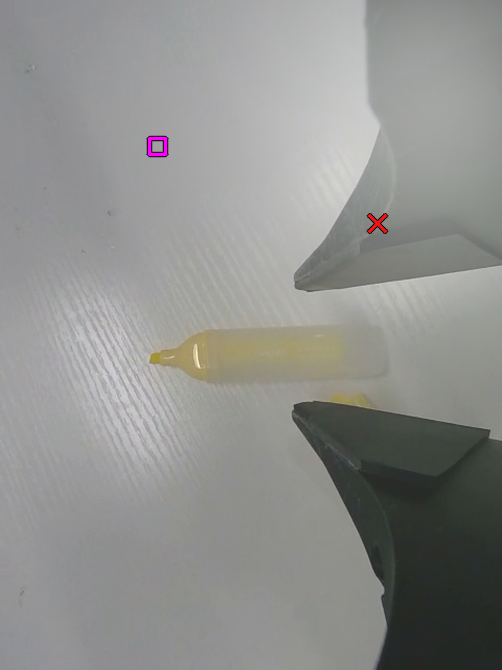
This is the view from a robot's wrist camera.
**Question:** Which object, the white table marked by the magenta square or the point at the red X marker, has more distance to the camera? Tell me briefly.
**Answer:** It's the white table marked by the magenta square.

